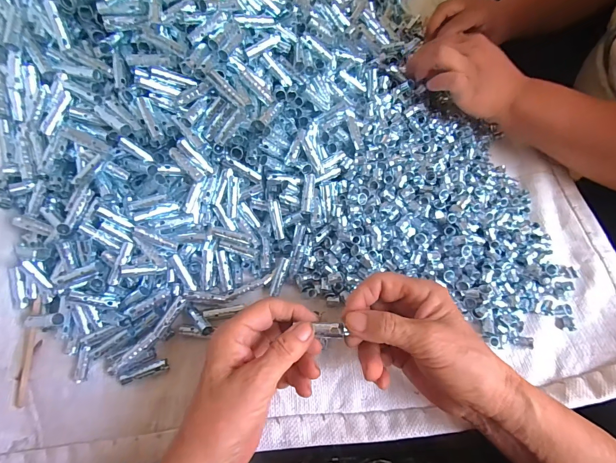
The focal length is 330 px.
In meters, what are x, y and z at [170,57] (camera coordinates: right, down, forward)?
(-0.121, -0.152, 0.286)

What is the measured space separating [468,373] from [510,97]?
0.30 metres

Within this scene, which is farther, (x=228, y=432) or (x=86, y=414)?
(x=86, y=414)

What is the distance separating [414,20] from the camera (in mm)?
508

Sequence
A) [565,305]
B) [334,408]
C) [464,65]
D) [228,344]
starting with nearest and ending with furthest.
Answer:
[228,344], [334,408], [565,305], [464,65]

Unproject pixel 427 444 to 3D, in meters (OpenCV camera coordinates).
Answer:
(0.213, 0.379, 0.580)

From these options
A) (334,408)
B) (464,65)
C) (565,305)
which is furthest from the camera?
(464,65)

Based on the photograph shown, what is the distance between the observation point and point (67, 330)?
0.29 m

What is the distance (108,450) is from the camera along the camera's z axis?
0.26m

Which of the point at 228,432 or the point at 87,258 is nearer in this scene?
the point at 228,432

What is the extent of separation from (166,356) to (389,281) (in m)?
0.21

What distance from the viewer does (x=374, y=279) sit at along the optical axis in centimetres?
25.0

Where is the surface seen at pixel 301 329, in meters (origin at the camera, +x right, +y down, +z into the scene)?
(-0.004, 0.071, 0.238)

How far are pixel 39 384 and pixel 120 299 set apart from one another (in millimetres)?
98

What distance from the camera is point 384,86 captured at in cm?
38.0

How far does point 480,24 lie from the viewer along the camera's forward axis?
430 mm

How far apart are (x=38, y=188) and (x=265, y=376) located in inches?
10.68

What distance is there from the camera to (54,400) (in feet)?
0.93

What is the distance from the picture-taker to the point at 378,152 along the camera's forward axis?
340 mm

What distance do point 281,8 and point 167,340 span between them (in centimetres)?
34.4

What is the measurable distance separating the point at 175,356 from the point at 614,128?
1.631ft

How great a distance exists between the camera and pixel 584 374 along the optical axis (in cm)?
28.7

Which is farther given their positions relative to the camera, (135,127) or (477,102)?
(477,102)
